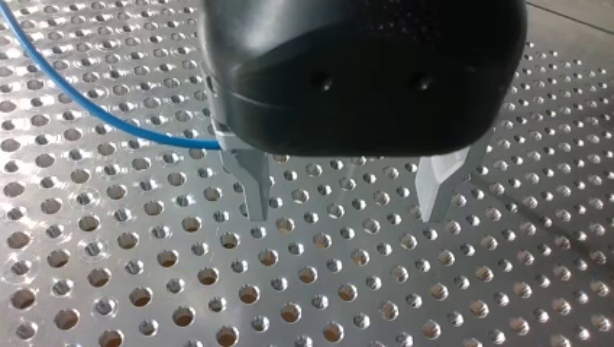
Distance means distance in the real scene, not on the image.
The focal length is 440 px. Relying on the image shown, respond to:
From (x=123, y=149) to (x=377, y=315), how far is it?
14.9 cm

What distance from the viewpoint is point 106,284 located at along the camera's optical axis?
0.602 ft

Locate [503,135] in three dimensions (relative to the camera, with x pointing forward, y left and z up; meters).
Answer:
(0.283, -0.123, 0.033)

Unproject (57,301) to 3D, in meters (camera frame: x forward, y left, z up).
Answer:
(0.176, 0.102, -0.046)

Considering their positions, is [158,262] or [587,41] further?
[587,41]

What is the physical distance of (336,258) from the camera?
0.207 m

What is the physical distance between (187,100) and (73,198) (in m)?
0.084

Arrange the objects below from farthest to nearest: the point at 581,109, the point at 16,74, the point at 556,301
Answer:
1. the point at 581,109
2. the point at 16,74
3. the point at 556,301

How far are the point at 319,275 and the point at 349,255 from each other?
0.063 ft

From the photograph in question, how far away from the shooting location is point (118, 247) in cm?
19.4

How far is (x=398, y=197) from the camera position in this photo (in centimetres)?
23.6

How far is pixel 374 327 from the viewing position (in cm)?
18.9

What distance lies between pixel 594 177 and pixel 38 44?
0.348m

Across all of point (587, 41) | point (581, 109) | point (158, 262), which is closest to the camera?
point (158, 262)

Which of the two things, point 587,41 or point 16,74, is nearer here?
point 16,74

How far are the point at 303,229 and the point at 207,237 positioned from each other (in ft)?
0.148

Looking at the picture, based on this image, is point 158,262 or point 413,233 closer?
point 158,262

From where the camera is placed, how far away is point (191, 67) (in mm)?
274

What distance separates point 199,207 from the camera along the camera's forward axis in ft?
0.694

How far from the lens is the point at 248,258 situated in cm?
19.9

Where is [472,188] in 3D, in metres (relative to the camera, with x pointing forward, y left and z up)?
(0.250, -0.091, -0.001)

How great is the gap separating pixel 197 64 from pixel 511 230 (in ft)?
0.679

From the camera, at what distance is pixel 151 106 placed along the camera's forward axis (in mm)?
251
